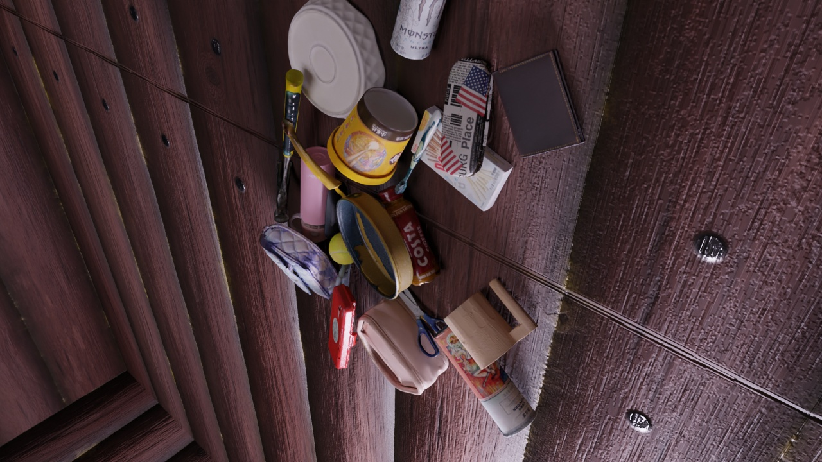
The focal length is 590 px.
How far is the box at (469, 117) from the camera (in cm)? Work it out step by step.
Edge pixels: (473, 59), (459, 176)
Real span across the view ≈ 16.5 cm
Span in the image = √((473 - 459)² + (176 - 59)²) = 118 px
Depth = focal length × real span / span in the image = 590 × 16.5 / 118 = 82.5 cm
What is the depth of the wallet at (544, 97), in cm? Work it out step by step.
Edge pixels: (523, 60), (552, 150)
Real span across the view ≈ 12.2 cm
Span in the image = √((552 - 523)² + (150 - 60)²) = 95 px
Depth = focal length × real span / span in the image = 590 × 12.2 / 95 = 75.8 cm
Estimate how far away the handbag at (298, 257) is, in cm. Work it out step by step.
Edge pixels: (264, 227), (331, 295)
Real span across the view ≈ 19.8 cm
Span in the image = √((331 - 264)² + (295 - 227)²) = 95 px
Depth = focal length × real span / span in the image = 590 × 19.8 / 95 = 123.0 cm
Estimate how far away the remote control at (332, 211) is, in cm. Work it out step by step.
Edge pixels: (332, 190), (330, 237)
Real span across the view ≈ 9.2 cm
Span in the image = √((332 - 330)² + (237 - 190)²) = 47 px
Depth = focal length × real span / span in the image = 590 × 9.2 / 47 = 115.5 cm
